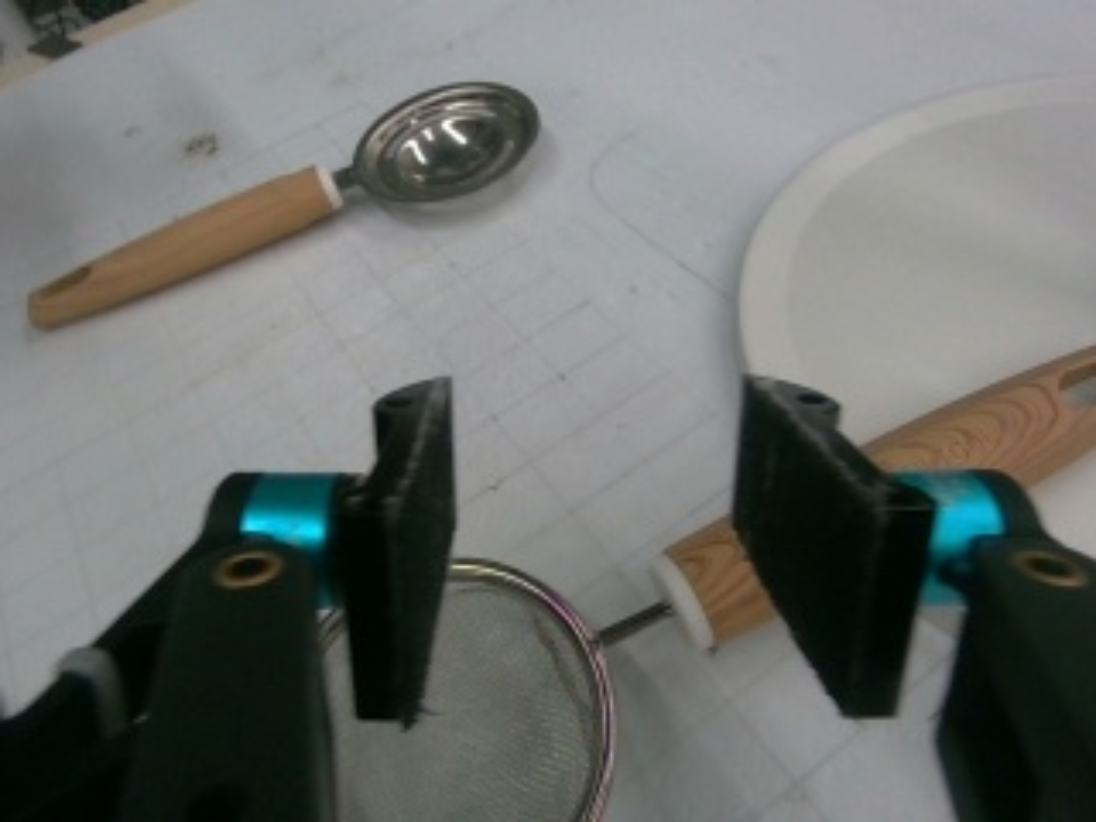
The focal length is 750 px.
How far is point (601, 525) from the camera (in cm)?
18.7
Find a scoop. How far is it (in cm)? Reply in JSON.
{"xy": [453, 138], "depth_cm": 28.7}
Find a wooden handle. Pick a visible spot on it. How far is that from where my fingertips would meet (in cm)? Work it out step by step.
Where the fingertips would meet: at (580, 452), depth ≈ 11.2 cm
Wooden handle: at (285, 203), depth ≈ 27.2 cm
Forward = object depth - fingertip depth = 27.2 - 11.2 = 16.0 cm
Right of the fingertips ≈ -9.5 cm
Down from the fingertips ≈ -8.2 cm
Total distance = sqrt(forward^2 + right^2 + down^2) = sqrt(16.0^2 + (-9.5)^2 + (-8.2)^2) = 20.3 cm
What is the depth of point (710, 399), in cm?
20.4
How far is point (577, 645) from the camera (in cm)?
14.9
